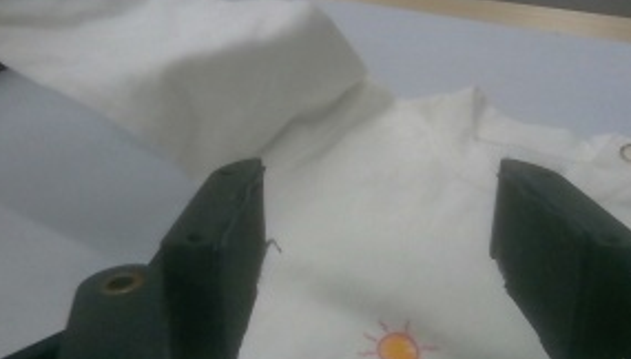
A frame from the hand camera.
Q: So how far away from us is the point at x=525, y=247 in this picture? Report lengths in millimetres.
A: About 84 millimetres.
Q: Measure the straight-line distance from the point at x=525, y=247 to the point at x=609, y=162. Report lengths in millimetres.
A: About 192 millimetres.
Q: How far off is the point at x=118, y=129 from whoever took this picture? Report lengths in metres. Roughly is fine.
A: About 0.33 metres.
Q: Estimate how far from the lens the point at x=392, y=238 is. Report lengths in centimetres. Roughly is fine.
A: About 22 centimetres.
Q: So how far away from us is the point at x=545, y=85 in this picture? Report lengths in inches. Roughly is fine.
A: About 12 inches.
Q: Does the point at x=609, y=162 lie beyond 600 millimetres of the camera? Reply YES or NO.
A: NO.
